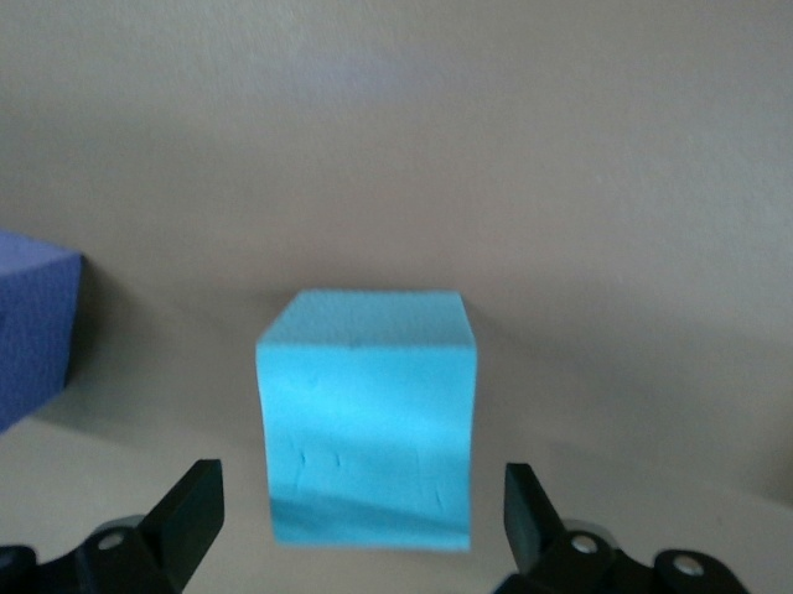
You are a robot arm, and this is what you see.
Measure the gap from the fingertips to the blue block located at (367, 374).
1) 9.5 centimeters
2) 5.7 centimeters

2

